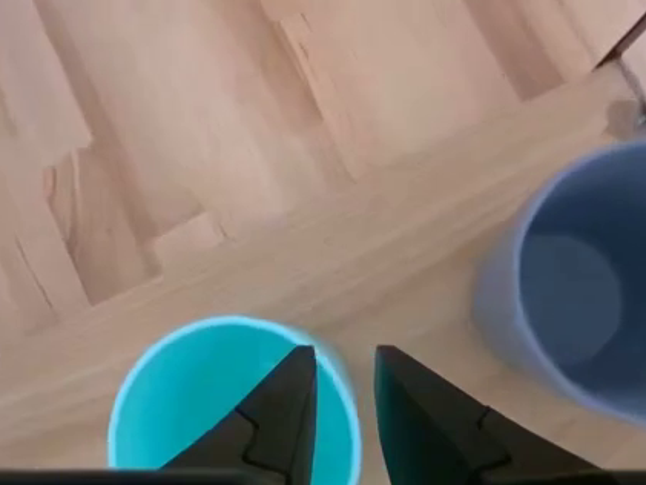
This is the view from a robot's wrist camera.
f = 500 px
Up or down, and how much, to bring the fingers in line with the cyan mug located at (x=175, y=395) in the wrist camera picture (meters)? down: 0.056 m
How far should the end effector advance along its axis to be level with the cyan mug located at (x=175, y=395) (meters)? around 0.073 m
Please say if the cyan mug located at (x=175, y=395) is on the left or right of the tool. left
